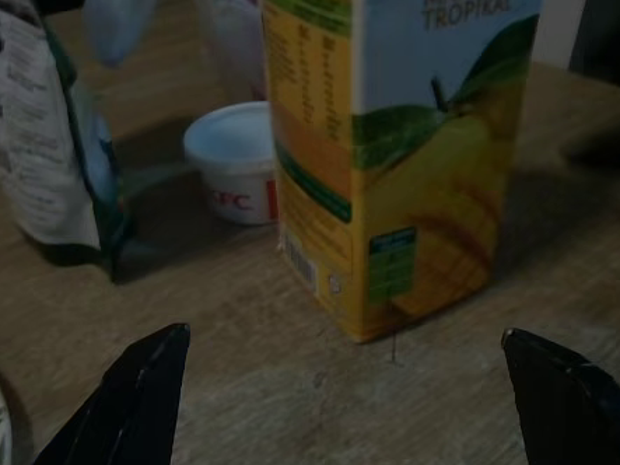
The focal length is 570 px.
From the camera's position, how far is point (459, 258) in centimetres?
24.1

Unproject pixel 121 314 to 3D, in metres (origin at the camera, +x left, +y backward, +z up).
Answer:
(0.090, -0.271, -0.039)

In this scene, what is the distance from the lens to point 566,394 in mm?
85

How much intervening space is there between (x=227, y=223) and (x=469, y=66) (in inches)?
6.91

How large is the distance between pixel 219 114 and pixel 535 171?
194 millimetres

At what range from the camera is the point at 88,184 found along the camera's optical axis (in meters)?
0.263

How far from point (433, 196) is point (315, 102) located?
0.183ft

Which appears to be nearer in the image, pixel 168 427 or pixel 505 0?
pixel 168 427

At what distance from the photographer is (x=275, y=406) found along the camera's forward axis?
0.729 feet

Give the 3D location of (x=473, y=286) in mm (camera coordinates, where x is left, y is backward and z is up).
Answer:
(-74, -256, -24)

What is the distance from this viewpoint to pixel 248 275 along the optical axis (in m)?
0.288

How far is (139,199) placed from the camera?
35.4 cm

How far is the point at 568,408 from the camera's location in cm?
8.4

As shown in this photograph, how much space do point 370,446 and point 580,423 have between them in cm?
13.6

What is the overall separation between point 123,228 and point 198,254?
0.043 meters

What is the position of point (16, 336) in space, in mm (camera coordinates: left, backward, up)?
(137, -263, -49)

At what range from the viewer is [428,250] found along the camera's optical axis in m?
0.229

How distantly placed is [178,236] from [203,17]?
150mm

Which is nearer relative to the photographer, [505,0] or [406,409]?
[505,0]

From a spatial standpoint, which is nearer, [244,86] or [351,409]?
[351,409]

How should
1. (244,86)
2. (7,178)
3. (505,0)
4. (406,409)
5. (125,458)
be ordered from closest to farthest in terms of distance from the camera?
1. (125,458)
2. (505,0)
3. (406,409)
4. (7,178)
5. (244,86)

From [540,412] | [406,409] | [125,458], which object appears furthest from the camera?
[406,409]

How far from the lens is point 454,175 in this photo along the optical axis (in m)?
0.213
